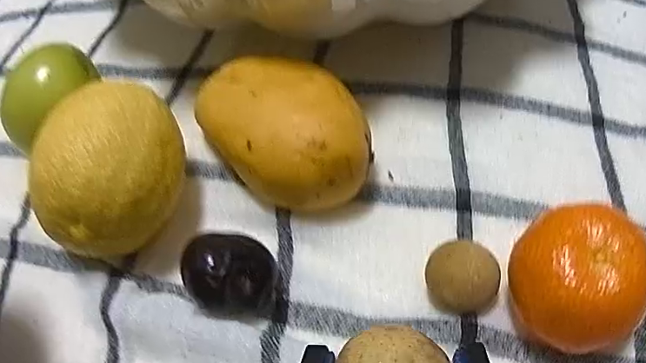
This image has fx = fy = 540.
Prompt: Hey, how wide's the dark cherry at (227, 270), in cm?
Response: approx. 3.0 centimeters

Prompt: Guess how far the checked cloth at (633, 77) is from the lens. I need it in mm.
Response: approx. 227 millimeters

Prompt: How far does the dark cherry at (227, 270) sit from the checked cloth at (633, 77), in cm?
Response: approx. 19.5 centimeters

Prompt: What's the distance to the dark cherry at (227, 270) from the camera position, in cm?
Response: approx. 15.1 centimeters

